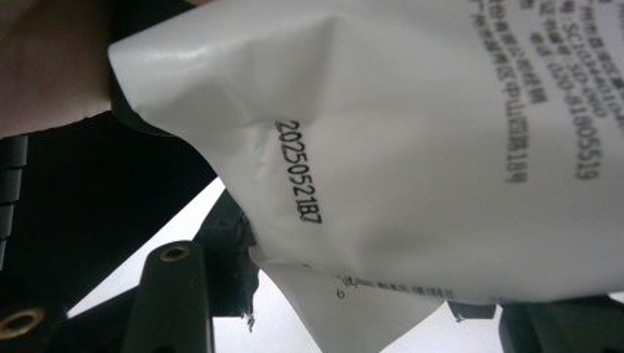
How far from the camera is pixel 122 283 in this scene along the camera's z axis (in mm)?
362

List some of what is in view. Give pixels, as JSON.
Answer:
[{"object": "pouch", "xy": [412, 147]}]

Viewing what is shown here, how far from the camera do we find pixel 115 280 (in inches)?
14.59
